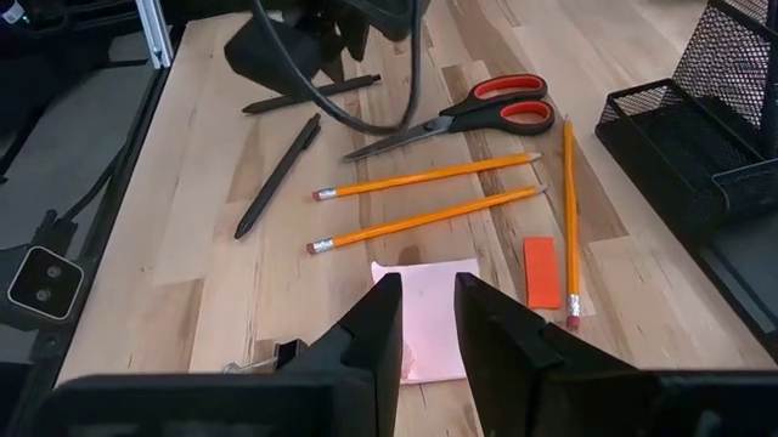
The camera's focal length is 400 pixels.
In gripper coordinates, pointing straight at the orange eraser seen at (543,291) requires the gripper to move down.
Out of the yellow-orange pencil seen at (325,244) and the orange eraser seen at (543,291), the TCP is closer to the orange eraser.
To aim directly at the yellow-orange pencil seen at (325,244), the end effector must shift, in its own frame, down.
